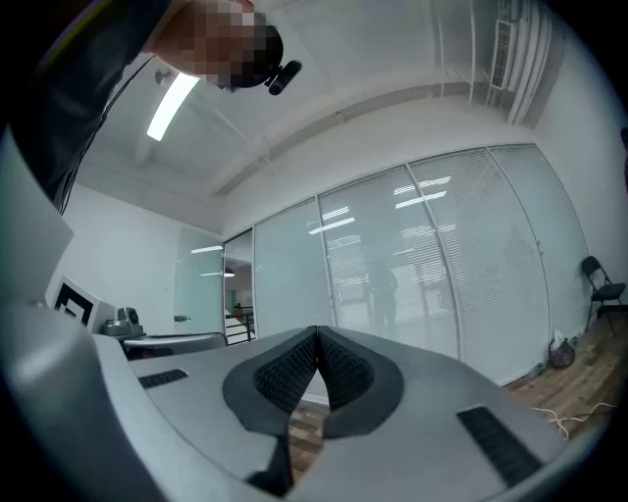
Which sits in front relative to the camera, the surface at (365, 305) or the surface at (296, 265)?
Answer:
The surface at (365, 305).
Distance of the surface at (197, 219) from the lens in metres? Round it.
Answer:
2.2 m.
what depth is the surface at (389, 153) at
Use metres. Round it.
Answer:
1.4 m.
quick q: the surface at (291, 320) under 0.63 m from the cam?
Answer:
No.
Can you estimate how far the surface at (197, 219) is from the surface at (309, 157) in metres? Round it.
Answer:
2.2 m.
